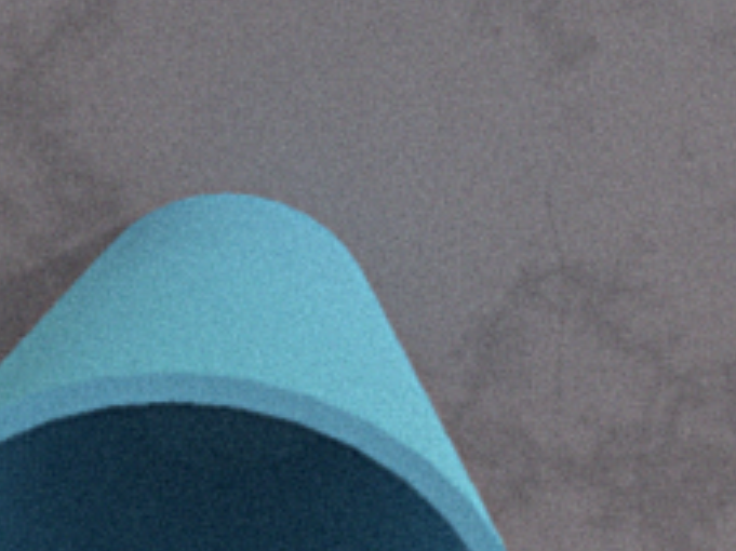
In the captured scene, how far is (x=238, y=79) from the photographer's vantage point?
22.9 centimetres

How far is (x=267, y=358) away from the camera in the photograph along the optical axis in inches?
5.47

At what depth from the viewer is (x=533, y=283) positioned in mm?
243

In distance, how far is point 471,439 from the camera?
0.25 metres

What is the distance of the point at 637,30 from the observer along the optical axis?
230 millimetres

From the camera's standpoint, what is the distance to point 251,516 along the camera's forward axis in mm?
232

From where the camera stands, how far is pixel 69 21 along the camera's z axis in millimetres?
225

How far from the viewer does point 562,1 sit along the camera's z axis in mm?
228
